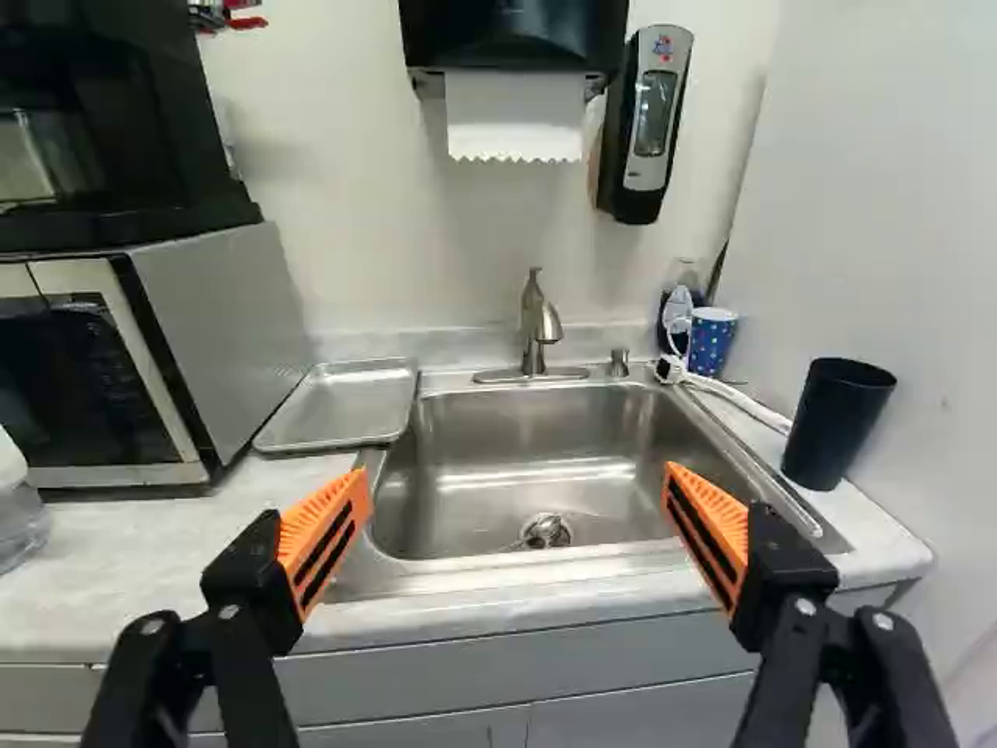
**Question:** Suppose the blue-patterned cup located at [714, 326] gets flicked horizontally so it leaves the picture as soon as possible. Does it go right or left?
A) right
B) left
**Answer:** A

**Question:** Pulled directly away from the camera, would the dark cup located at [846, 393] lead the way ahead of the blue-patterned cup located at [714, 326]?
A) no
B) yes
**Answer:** A

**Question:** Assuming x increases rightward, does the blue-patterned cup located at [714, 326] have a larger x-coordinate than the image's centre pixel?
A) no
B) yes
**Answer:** B

